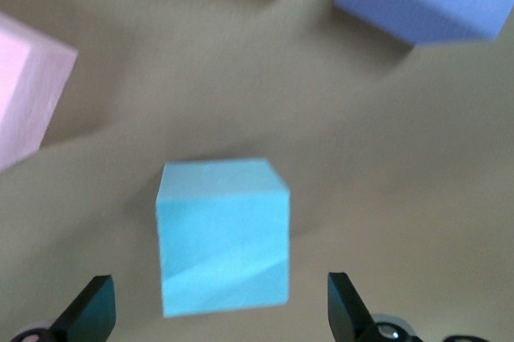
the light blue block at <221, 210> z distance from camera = 16 cm.
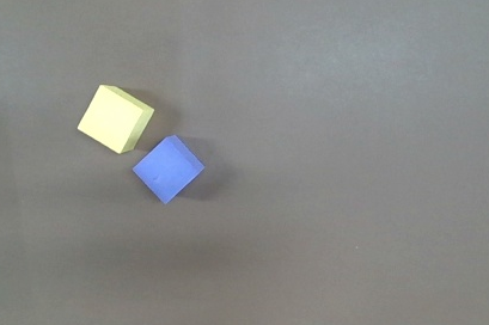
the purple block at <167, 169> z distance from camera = 57 cm.
